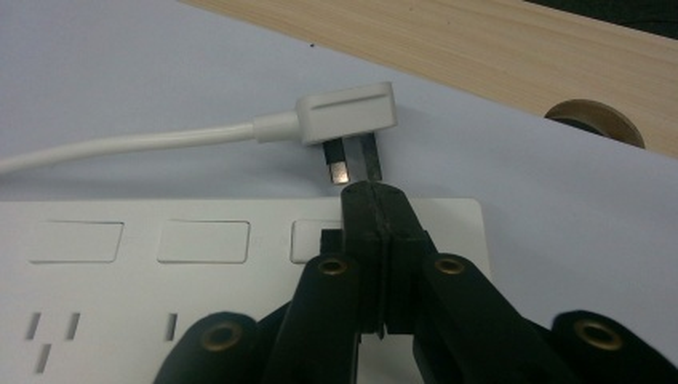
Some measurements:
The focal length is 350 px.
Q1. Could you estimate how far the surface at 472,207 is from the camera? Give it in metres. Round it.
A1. 0.12 m

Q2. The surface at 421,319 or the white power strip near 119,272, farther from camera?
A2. the white power strip near 119,272

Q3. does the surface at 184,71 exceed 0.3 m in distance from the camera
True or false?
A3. false

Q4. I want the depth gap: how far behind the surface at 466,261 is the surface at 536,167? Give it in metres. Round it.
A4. 0.08 m

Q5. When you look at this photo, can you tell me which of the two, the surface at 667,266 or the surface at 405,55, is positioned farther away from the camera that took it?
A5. the surface at 405,55

